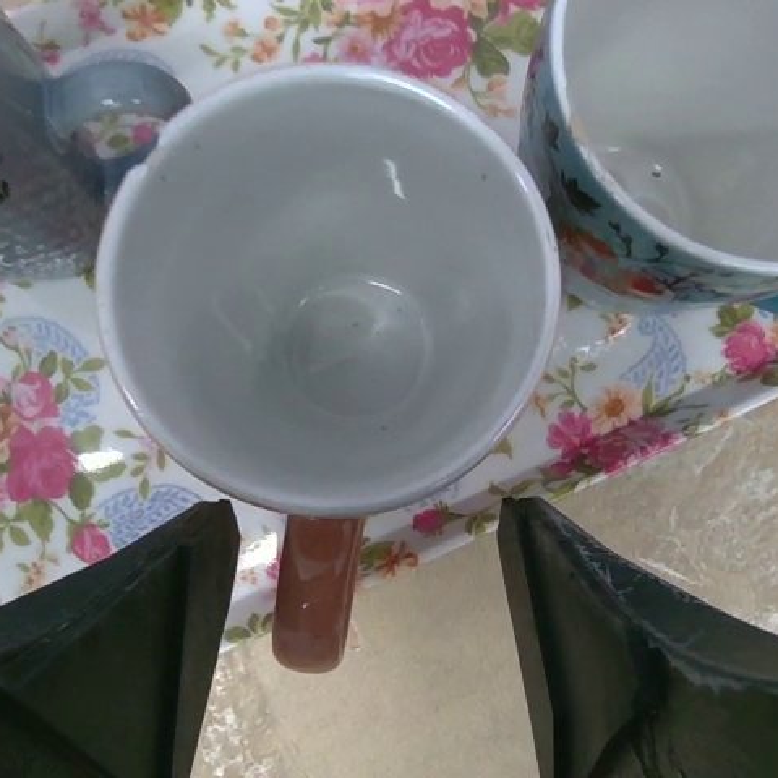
(1) If the floral tray at (31, 482) were picked up and set down at the grey-blue cup at (752, 130), which way would it have moved across the image: left or right?
Solution: right
(2) In image coordinates, must the grey-blue cup at (752, 130) move up or down to reach the floral tray at (31, 482)?
Solution: down
(3) Is a 8.2 centimeters forward movement of the gripper going to undershoot the floral tray at (31, 482) with the fingertips?
Solution: no
(4) Assess: does a 14 centimeters forward motion of the gripper leave the fingertips short of the grey-blue cup at (752, 130)?
Solution: no
